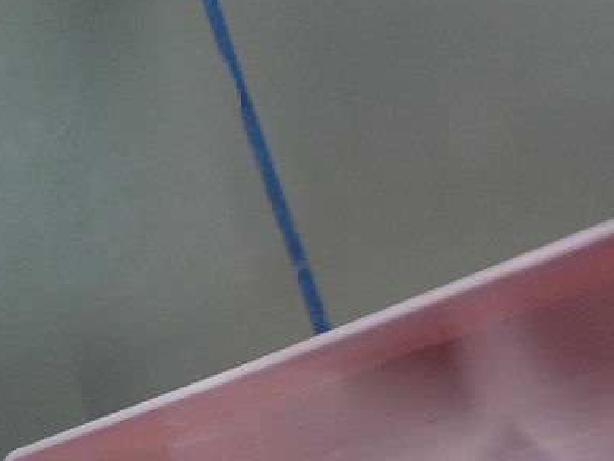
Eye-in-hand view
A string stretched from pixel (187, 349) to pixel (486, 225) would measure 187 millimeters.
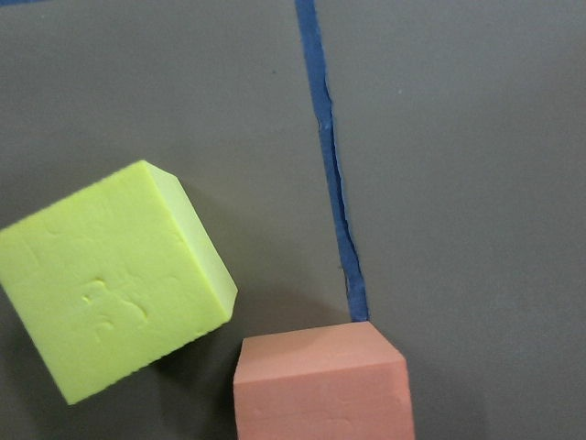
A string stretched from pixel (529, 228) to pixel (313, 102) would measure 129 millimeters.
